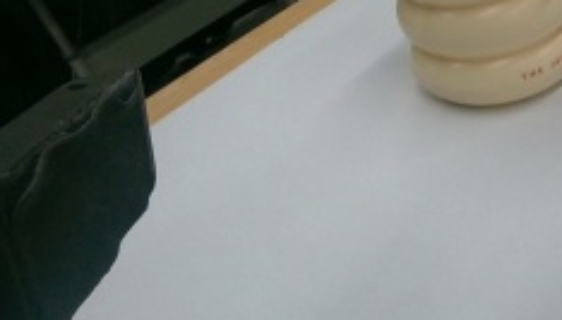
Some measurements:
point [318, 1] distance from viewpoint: 56.6 cm.
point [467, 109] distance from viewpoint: 29.5 cm.
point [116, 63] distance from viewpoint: 176.2 cm.
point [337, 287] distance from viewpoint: 23.8 cm.
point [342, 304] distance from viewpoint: 23.0 cm.
